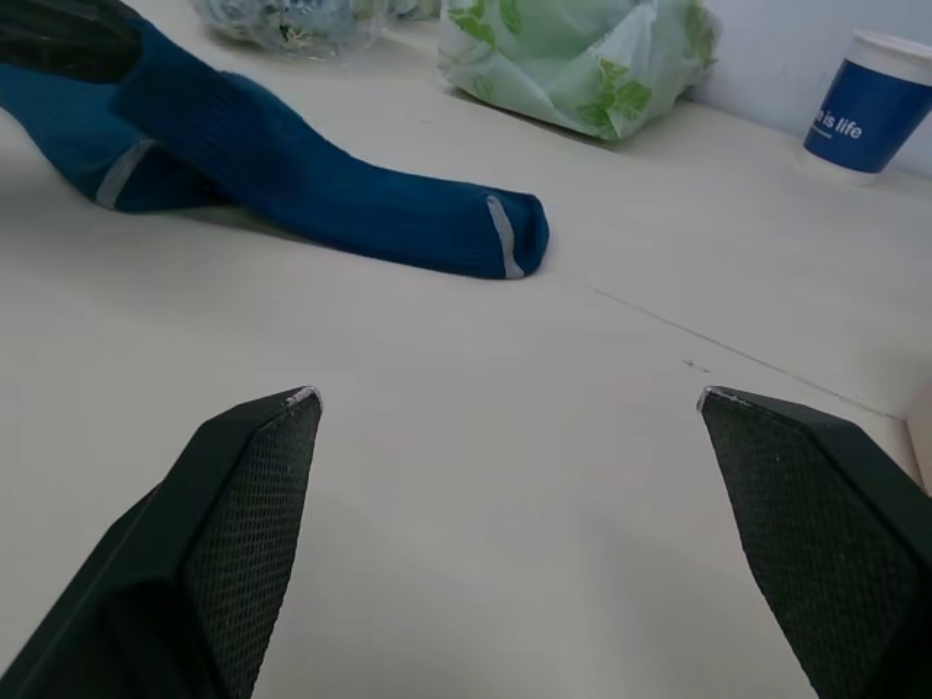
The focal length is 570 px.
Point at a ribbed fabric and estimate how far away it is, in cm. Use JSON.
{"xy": [222, 123], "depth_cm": 21.7}
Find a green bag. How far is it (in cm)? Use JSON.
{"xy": [587, 66], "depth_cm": 36.8}
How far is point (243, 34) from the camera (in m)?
0.395
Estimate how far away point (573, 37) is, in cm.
37.8
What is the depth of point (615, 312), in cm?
23.3
